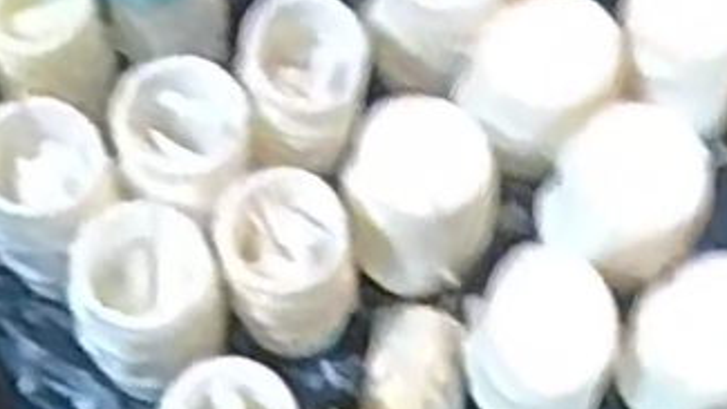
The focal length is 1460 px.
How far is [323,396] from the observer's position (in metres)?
0.73

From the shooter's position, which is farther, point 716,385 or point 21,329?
point 21,329

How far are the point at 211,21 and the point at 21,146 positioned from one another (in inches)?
5.18

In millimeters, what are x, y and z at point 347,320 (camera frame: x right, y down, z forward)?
(-8, 59, 739)

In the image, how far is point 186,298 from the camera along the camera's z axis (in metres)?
0.66

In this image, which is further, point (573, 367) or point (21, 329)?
point (21, 329)

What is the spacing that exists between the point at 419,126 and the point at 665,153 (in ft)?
0.38

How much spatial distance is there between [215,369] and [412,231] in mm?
113

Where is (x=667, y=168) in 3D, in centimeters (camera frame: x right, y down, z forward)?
(14.3, -1.7, 67.9)

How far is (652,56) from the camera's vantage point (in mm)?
711

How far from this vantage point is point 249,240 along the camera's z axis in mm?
675

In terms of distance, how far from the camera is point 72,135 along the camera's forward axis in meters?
0.68

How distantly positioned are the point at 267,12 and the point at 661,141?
19.5cm

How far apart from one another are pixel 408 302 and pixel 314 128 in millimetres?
97

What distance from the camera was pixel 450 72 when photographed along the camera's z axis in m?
0.73

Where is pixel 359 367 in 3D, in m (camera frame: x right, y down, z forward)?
(-0.002, 0.081, 0.730)

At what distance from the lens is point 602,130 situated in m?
0.69

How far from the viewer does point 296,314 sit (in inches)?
26.18

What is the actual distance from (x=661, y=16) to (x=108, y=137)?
269mm

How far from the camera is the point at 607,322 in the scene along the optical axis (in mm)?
666
